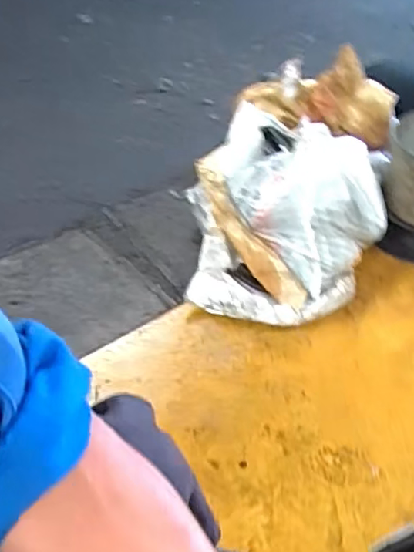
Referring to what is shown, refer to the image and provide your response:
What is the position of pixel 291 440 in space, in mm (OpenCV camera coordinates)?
(155, 296, 987)

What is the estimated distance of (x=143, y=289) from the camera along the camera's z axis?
1254mm

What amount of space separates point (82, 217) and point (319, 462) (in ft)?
2.667

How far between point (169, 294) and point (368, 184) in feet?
1.682

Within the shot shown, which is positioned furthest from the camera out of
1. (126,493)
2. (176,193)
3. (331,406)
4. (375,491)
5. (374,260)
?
(176,193)

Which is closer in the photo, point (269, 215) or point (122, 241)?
point (269, 215)

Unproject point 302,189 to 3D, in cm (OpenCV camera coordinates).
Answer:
(21.2, -19.0, 120.2)

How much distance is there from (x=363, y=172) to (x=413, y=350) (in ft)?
1.356

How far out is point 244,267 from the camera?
1218 millimetres

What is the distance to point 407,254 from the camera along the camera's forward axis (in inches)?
52.20

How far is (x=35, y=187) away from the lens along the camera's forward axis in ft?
4.838

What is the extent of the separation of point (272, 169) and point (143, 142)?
0.572 meters

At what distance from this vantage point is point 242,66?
6.012ft

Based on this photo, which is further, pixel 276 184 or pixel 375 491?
pixel 276 184

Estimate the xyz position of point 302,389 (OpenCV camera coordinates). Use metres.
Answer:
(0.186, 0.219, 1.056)

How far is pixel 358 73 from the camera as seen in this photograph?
1289 millimetres

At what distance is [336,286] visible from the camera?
121.0 cm

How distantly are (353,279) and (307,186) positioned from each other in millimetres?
231

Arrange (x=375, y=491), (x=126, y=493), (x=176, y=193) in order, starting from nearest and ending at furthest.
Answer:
(x=126, y=493) < (x=375, y=491) < (x=176, y=193)

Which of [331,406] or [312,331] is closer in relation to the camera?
[331,406]

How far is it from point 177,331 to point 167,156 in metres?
0.630

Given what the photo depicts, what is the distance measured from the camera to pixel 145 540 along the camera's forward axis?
32.7cm

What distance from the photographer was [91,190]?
1.523 m
